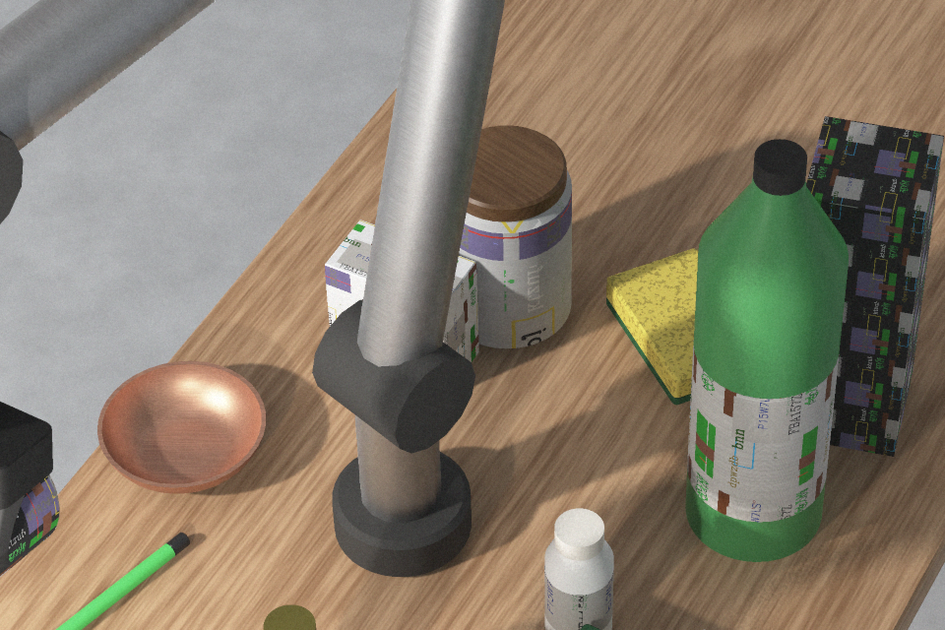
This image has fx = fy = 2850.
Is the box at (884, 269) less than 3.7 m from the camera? Yep.
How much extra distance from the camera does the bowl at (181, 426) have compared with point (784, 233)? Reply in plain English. Behind point (784, 233), at a greater camera distance, sits the bowl at (181, 426), by 0.27 m.
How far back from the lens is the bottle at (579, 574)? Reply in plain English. The bottle at (579, 574) lies at roughly 1.71 m from the camera.
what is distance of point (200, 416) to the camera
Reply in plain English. The picture puts point (200, 416) at a depth of 1.90 m.
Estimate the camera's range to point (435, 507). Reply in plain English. The camera depth at point (435, 507) is 1.80 m.
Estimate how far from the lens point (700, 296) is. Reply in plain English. From the lens, point (700, 296) is about 1.68 m away.
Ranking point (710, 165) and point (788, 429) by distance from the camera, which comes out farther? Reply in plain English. Comparing how far point (710, 165) and point (788, 429) are from the camera, the farther is point (710, 165).
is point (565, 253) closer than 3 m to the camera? Yep.
